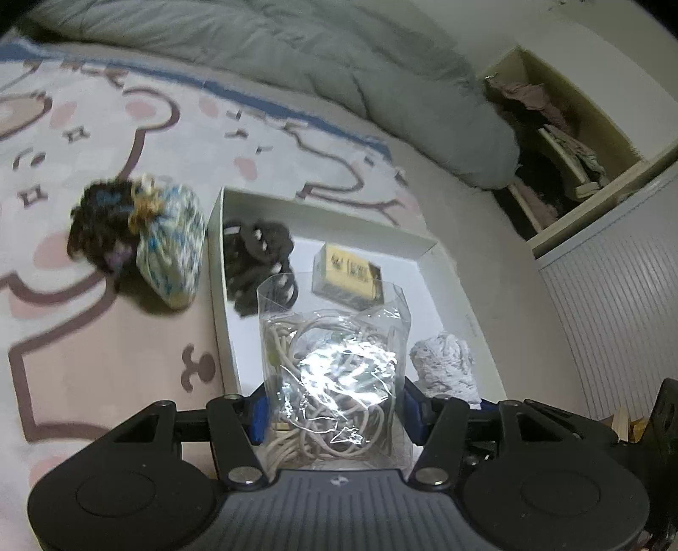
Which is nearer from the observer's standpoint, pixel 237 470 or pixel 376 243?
pixel 237 470

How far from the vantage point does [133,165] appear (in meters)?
0.252

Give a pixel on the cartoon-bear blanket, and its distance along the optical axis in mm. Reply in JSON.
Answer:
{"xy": [106, 140], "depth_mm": 238}

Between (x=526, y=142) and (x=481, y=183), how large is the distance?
0.518 metres

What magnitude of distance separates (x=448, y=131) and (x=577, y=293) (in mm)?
707

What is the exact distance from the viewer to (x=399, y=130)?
745 mm

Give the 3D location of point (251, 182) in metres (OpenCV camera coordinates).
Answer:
(-0.104, -0.151, 0.346)

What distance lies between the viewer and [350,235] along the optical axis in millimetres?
374

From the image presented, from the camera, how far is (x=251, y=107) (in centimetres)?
42.2

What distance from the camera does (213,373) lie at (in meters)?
0.222

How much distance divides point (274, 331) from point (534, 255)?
117.0 cm

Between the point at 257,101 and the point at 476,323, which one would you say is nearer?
the point at 476,323

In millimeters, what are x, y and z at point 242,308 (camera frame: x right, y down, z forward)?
(-80, 0, 257)

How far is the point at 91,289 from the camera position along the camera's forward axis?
0.185 m

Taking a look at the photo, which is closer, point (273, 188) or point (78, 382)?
point (78, 382)

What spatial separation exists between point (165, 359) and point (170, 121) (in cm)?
30.4

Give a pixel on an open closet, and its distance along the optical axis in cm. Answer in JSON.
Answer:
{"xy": [564, 140], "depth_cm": 87.1}

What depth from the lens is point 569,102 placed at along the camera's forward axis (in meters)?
0.910

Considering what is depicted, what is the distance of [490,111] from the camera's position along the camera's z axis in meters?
0.933
